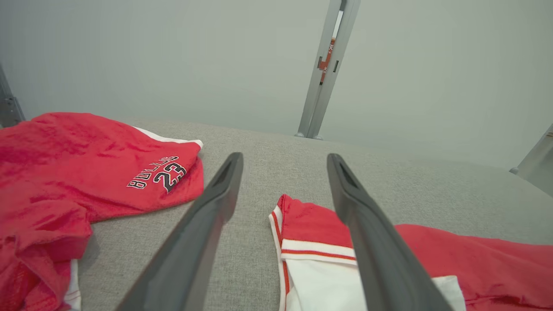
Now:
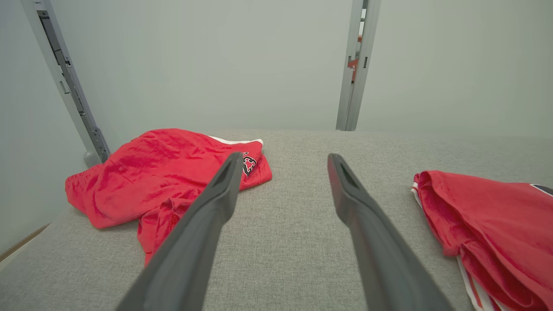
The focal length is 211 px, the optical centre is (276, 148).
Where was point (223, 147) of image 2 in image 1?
[151, 144]
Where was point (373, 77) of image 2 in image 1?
[342, 84]
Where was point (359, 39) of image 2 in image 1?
[332, 41]
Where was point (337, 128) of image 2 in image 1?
[298, 132]
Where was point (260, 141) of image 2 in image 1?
[198, 142]
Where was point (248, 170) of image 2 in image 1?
[170, 183]
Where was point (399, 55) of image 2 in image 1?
[370, 65]
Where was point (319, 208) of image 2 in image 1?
[255, 243]
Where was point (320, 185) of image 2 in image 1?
[262, 210]
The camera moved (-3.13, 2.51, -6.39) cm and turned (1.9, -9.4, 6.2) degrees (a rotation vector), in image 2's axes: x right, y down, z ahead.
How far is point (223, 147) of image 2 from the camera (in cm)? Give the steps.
In image 1: (151, 144)
Lens distortion: small
Corrected for the turn = (151, 144) rotated by (-1.9, 9.4, -6.2) degrees = (194, 162)
Disparity in x = 194 - 223 = -29 px
Pixels from centre = 194 - 276 = -82 px
Depth = (focal length * move right - pixels from centre * move ahead) / disparity = (211 * (-3.13) - (-82) * (-6.39)) / (-29) = (-660.43 - 523.98) / (-29) = -1184.41 / (-29) = 40.8 cm
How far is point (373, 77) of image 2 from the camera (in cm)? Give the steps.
In image 1: (342, 84)
Lens distortion: small
Corrected for the turn = (342, 84) rotated by (-1.9, 9.4, -6.2) degrees = (374, 79)
Disparity in y = 79 - 77 = 2 px, too small to triangulate
Estimated depth: about 71.0 cm
